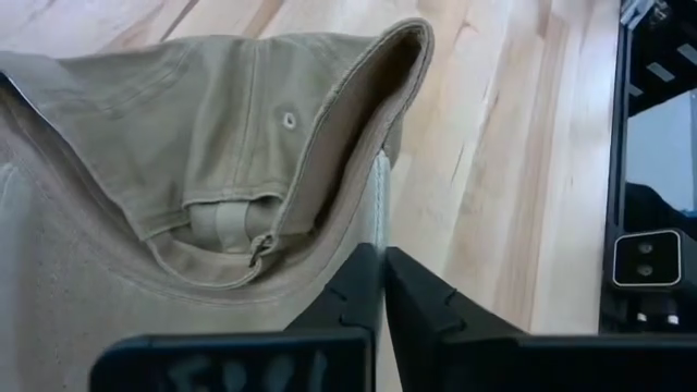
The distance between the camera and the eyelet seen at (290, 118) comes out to 0.195 m.
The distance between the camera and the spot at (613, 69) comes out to 0.382 m.
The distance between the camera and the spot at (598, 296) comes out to 0.277 m.
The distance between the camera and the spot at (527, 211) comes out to 0.276 m.
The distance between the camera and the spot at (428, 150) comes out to 0.258 m.
